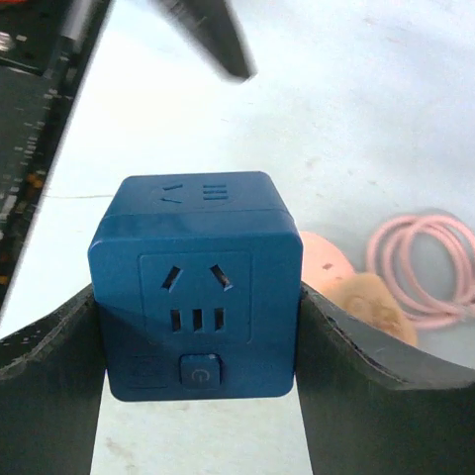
Q: Estimate the power button at (x=198, y=365)'s real width, not how big it looks in the image. Use cm.
A: ~1.2 centimetres
